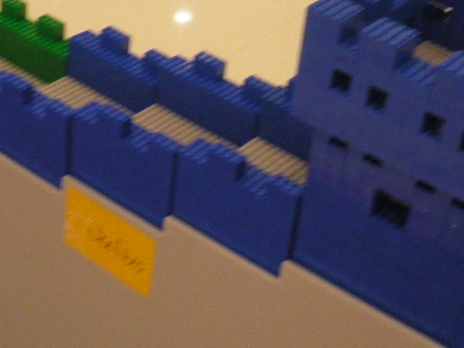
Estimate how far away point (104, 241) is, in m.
1.109
